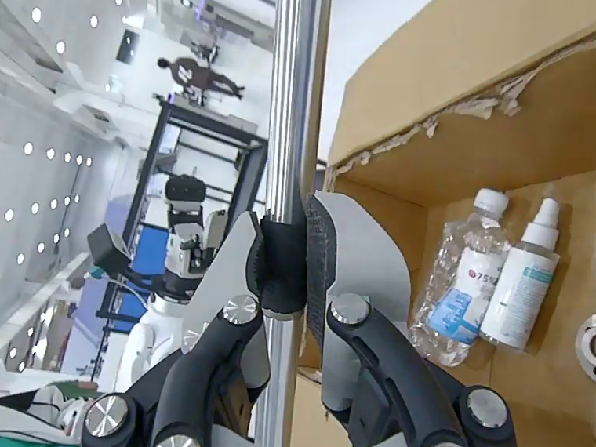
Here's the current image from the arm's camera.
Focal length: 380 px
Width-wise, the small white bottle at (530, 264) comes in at 3.9 cm.
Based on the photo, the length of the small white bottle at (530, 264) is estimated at 13.2 cm.
